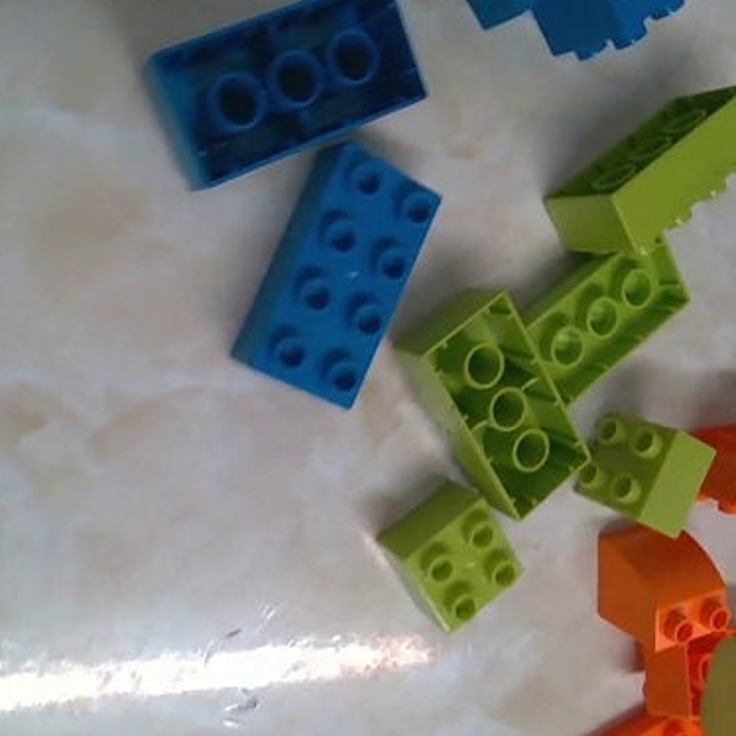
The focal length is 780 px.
What lateral and vertical jog brings the TCP onto the line toward the blue brick at (351, 246), in centimeters? Format: JSON Use signs: + is right and down.
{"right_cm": 0.2, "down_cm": -1.7}
find the forward offset of the lime brick at (455, 557) from the fingertips along the tool axis
In centimeters, please. Format: JSON
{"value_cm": 11.6}
How much reach is still needed along the approach axis to get level with the blue brick at (351, 246), in centimeters? Format: JSON
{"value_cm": 12.4}
Side offset from my fingertips to the green brick at (473, 365), in centimeters? Format: JSON Use signs: + is right.
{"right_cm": 3.9}
Looking at the image, how far left or right of the fingertips is the lime brick at (455, 557), in centimeters? Format: JSON Count right as positive.
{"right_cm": 3.4}
How far in front of the tool tip does the green brick at (473, 365) sit along the tool axis, ignoring sideways offset, in centimeters? Format: JSON
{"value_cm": 14.0}
